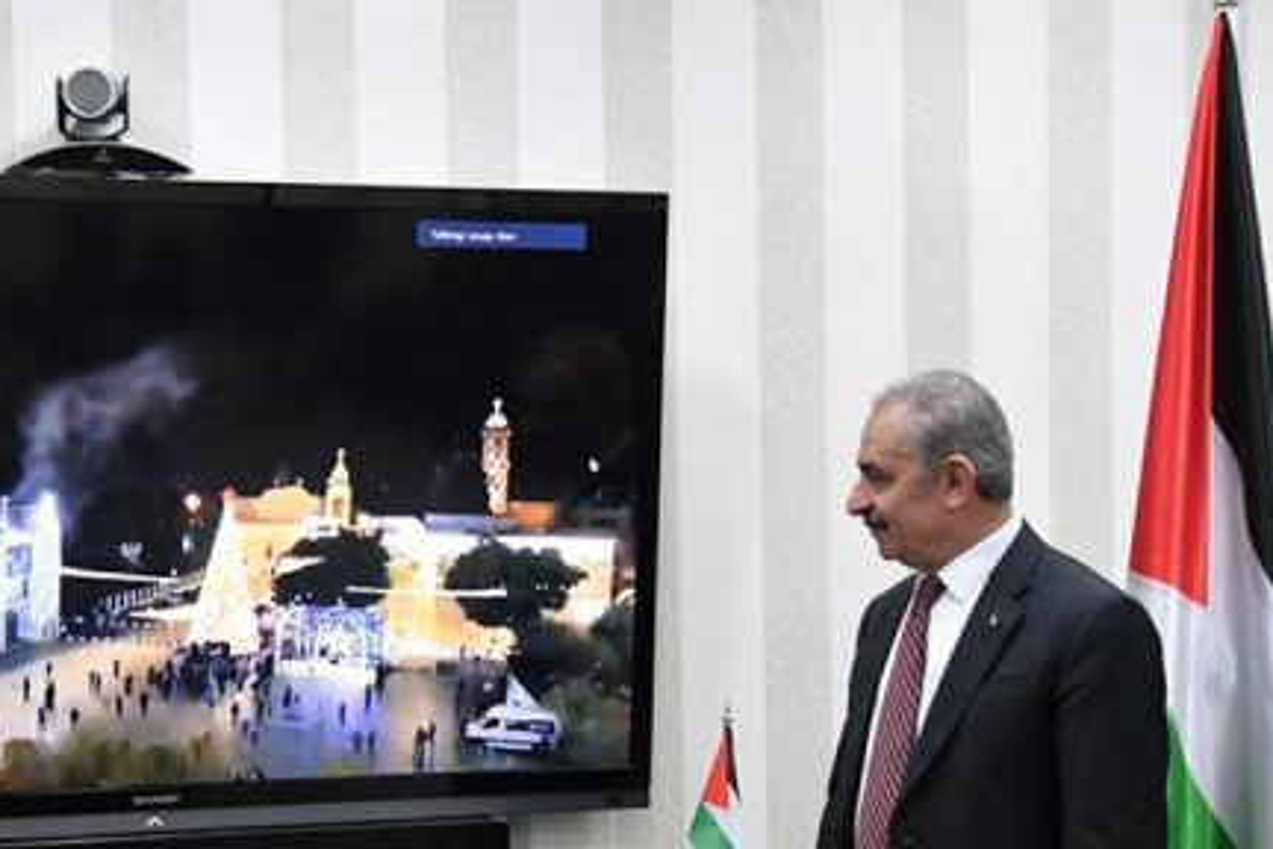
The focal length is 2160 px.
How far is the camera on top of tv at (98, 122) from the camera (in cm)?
350.8
